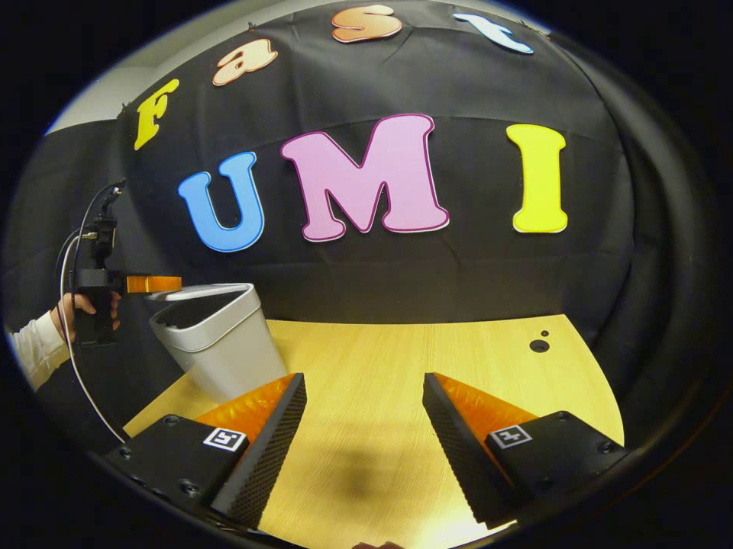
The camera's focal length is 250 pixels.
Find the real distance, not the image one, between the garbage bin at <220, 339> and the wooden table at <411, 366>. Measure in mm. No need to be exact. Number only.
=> 438
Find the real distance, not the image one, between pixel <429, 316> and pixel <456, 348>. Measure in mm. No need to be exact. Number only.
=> 133
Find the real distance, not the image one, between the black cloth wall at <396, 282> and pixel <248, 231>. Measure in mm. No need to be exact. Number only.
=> 437
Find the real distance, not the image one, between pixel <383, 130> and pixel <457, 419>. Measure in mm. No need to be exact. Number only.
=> 555
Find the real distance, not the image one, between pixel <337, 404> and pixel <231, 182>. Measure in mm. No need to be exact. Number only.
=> 694
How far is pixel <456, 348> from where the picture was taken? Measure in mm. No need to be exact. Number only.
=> 585
